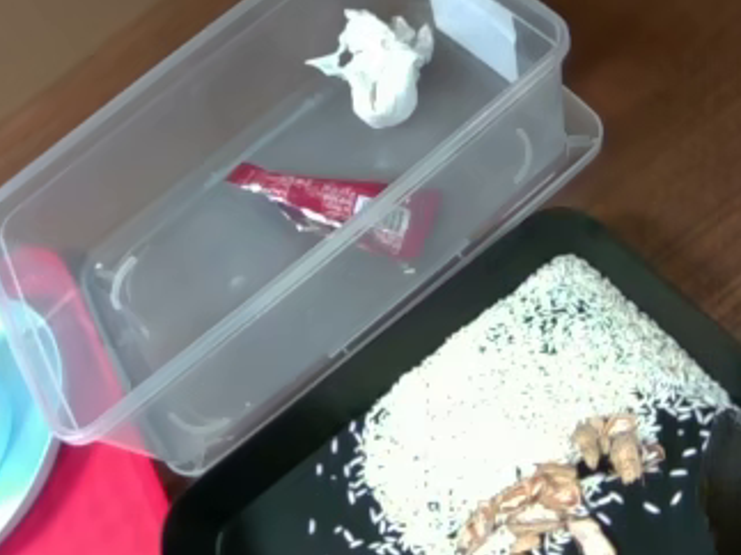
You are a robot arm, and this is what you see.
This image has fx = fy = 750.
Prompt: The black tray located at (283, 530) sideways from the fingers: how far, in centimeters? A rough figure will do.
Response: Left: 3 cm.

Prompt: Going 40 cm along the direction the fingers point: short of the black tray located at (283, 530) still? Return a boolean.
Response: False

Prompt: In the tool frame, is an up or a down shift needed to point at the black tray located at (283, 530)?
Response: Down.

